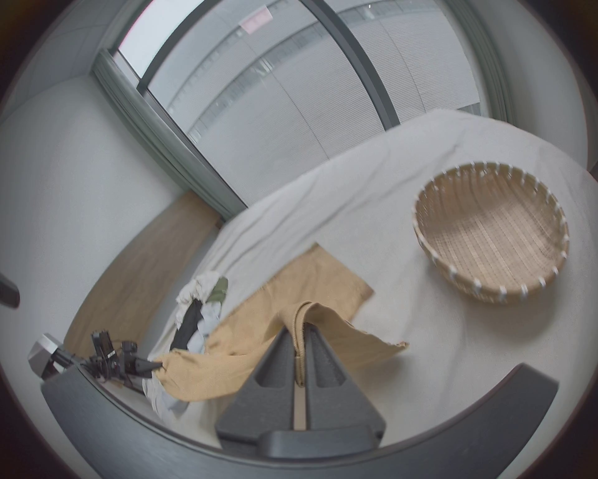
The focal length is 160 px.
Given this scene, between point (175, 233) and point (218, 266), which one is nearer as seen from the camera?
point (218, 266)

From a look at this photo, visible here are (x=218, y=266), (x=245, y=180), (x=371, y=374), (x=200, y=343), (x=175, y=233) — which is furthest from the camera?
(x=245, y=180)

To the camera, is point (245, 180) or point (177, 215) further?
point (245, 180)

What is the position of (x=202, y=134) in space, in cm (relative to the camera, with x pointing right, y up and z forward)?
(-79.0, 87.7, 106.2)

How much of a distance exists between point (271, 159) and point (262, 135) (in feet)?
0.643

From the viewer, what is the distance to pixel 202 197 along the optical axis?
1.292 m

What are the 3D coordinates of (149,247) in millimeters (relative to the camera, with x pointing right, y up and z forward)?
(-982, -43, 826)

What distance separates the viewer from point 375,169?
1.850 ft

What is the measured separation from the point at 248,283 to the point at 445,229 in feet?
1.917

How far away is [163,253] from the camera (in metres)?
0.897

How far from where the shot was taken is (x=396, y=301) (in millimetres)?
237

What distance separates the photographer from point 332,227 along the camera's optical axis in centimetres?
48.1

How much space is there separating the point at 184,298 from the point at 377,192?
34.85 inches

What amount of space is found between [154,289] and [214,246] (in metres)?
0.521

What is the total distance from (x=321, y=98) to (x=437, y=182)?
106.1cm

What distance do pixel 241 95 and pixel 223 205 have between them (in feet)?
3.010

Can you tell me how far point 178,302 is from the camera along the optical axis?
0.623 metres

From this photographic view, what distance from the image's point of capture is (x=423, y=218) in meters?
0.253

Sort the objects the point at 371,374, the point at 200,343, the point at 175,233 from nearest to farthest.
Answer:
the point at 371,374 → the point at 200,343 → the point at 175,233

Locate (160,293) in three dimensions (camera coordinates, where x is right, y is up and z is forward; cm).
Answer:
(-85.2, -32.9, 78.5)

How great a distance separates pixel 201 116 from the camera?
966 mm

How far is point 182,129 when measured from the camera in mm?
1018

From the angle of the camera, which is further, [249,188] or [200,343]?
[249,188]
